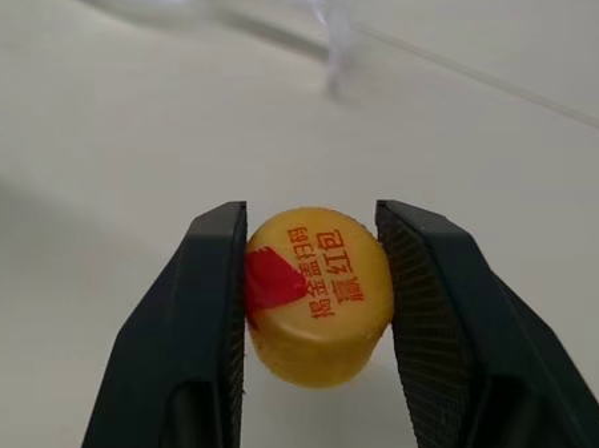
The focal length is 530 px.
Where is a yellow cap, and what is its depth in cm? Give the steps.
Pixel: (320, 282)
Edge pixels: (319, 209), (319, 387)
Apparent size = 387 − 209 = 178 px
Actual size ≈ 3.0 cm
Distance from the camera = focal length × actual size / apparent size = 530 × 3.0 / 178 = 8.9 cm
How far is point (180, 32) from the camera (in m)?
0.286
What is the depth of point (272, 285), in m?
0.082
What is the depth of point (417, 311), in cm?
7.8
